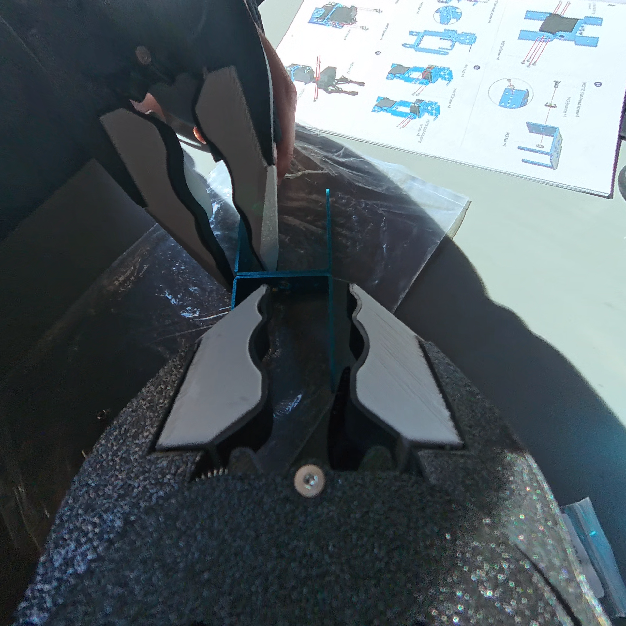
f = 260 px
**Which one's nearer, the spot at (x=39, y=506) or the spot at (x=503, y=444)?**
the spot at (x=503, y=444)

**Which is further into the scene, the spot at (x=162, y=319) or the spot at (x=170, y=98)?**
the spot at (x=162, y=319)

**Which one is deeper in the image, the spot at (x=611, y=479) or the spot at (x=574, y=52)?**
the spot at (x=574, y=52)

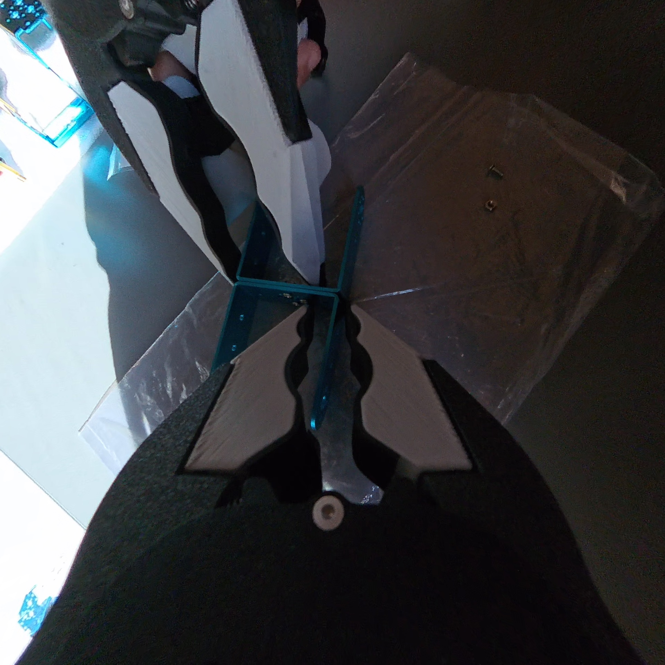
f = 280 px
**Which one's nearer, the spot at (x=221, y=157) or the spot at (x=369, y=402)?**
the spot at (x=369, y=402)

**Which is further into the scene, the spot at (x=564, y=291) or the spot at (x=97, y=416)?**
the spot at (x=97, y=416)

